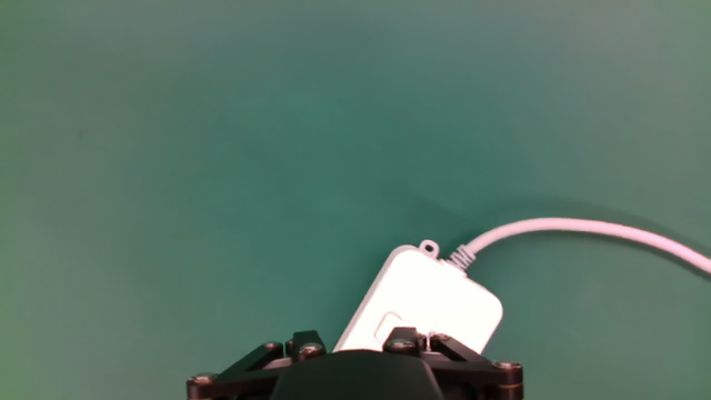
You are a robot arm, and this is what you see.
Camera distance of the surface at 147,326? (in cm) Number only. 32.1
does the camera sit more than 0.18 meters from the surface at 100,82 Yes.
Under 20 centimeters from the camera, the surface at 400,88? No.
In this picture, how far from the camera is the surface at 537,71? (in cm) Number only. 32.1
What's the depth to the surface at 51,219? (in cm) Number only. 31.7
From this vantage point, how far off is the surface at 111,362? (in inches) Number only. 12.6
